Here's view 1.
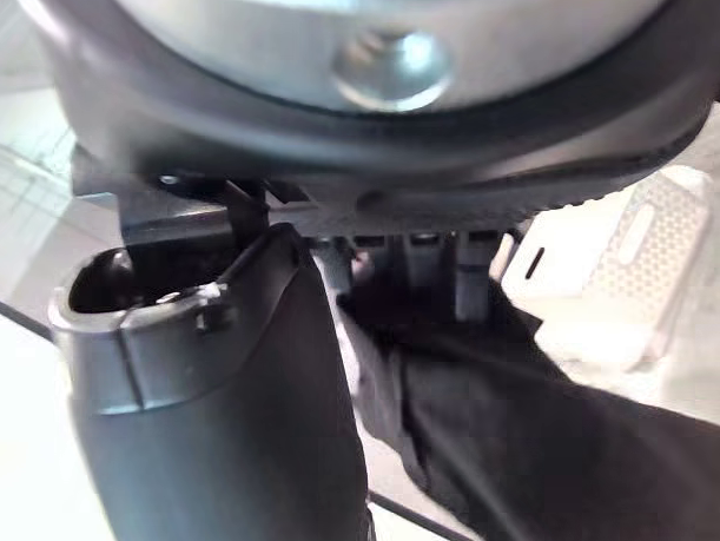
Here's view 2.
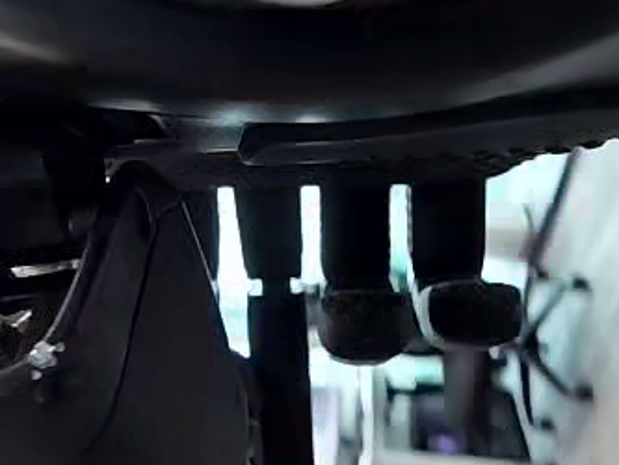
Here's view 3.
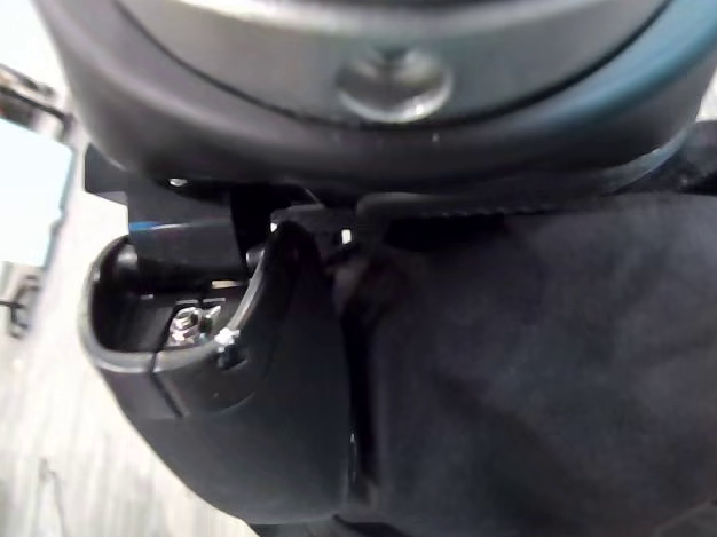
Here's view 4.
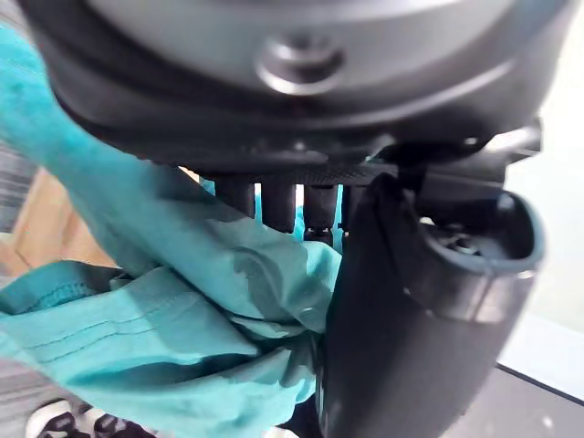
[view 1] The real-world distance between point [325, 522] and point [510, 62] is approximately 0.09 meters.
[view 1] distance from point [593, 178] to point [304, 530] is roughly 0.09 meters
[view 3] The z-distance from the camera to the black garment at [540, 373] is 0.09 meters.
